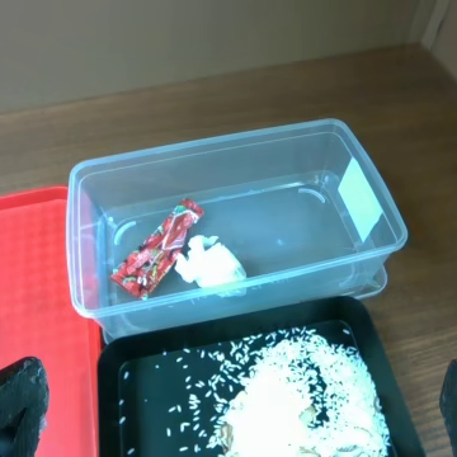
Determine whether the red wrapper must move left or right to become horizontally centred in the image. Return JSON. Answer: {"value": "right"}
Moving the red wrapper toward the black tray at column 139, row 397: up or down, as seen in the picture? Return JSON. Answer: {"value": "down"}
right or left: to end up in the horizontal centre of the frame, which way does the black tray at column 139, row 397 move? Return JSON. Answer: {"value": "right"}
